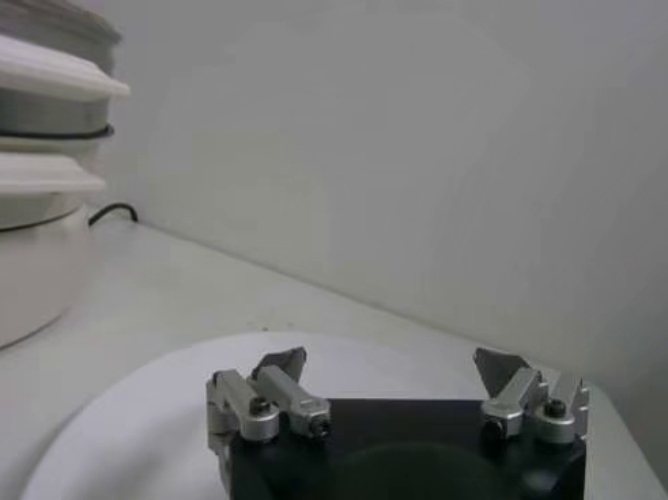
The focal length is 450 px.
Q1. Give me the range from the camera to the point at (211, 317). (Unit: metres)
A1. 0.426 metres

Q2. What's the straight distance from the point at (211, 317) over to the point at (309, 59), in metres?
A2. 0.313 metres

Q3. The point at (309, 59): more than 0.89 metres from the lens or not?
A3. no

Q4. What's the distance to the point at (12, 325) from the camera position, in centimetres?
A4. 31.1 centimetres

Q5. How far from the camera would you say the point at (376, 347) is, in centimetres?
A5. 39.0 centimetres

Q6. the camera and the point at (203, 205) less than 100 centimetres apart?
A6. yes

